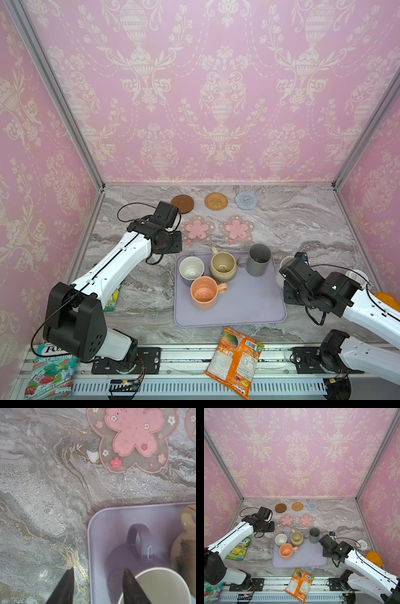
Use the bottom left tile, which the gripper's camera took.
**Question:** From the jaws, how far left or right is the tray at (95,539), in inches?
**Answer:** 0.1 inches left

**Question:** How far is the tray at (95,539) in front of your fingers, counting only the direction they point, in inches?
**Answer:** approximately 4.3 inches

